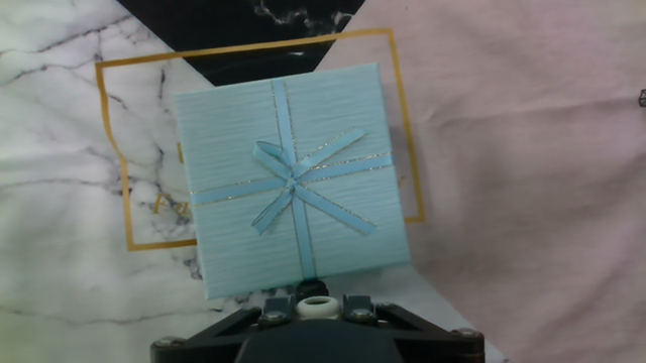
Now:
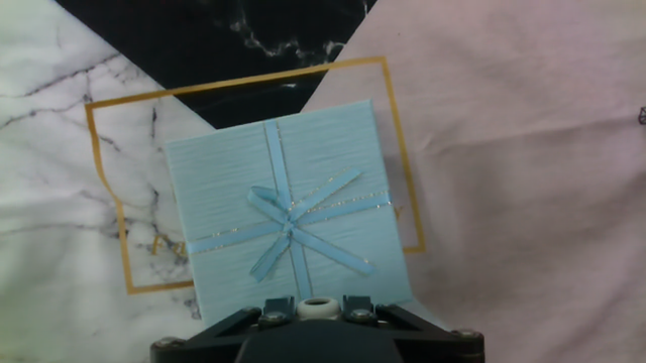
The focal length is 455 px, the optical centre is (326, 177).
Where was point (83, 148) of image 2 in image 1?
[91, 105]
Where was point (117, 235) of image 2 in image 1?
[120, 192]
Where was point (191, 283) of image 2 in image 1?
[192, 241]
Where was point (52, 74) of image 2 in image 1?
[65, 32]
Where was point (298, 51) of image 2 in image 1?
[306, 21]
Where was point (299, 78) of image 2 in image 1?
[306, 46]
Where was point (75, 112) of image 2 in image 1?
[85, 70]
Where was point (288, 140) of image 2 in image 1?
[294, 99]
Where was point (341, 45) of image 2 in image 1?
[349, 16]
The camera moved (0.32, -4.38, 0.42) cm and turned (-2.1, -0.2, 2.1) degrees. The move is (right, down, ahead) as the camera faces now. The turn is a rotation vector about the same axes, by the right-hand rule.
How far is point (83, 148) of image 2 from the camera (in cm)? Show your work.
In image 1: (91, 105)
Lens distortion: small
Without the rotation = (91, 105) rotated by (2.1, 0.2, -2.1) degrees = (89, 97)
Disparity in y = 97 − 148 = -51 px
Pixels from centre = 97 − 177 = -80 px
Depth = (focal length × move down − pixels from centre × move ahead) / disparity = (455 × (-4.38) − (-80) × 0.42) / (-51) = (-1992.9 − (-33.6)) / (-51) = -1959.3 / (-51) = 38.4 cm
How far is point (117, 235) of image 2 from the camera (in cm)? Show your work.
In image 1: (120, 192)
Lens distortion: small
Without the rotation = (120, 192) rotated by (2.1, 0.2, -2.1) degrees = (122, 183)
Disparity in y = 183 − 235 = -52 px
Pixels from centre = 183 − 177 = 6 px
Depth = (focal length × move down − pixels from centre × move ahead) / disparity = (455 × (-4.38) − 6 × 0.42) / (-52) = (-1992.9 − 2.52) / (-52) = -1995.42 / (-52) = 38.4 cm
